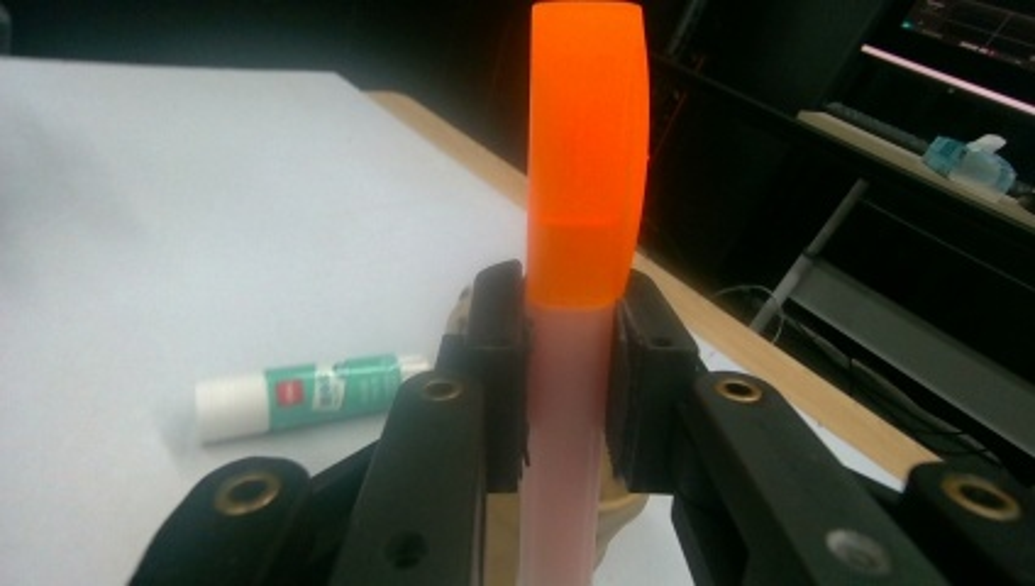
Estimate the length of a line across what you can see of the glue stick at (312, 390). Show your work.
Real span ≈ 2.3 cm
Edges: (308, 365), (317, 420)
Apparent span = √((317 - 308)² + (420 - 365)²) = 56 px
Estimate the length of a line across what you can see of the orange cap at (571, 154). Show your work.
Real span ≈ 1.8 cm
Edges: (531, 154), (646, 155)
Apparent span = √((646 - 531)² + (155 - 154)²) = 115 px
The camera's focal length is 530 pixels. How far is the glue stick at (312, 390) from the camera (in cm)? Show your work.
Depth = focal length × real span / apparent span = 530 × 2.3 / 56 = 21.8 cm
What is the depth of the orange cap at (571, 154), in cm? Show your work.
Depth = focal length × real span / apparent span = 530 × 1.8 / 115 = 8.3 cm
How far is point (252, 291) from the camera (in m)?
0.287
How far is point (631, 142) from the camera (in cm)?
8.0
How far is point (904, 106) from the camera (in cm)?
125.9
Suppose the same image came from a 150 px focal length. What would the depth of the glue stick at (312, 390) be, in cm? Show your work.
Depth = focal length × real span / apparent span = 150 × 2.3 / 56 = 6.2 cm
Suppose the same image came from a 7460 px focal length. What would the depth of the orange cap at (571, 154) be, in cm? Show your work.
Depth = focal length × real span / apparent span = 7460 × 1.8 / 115 = 116.8 cm
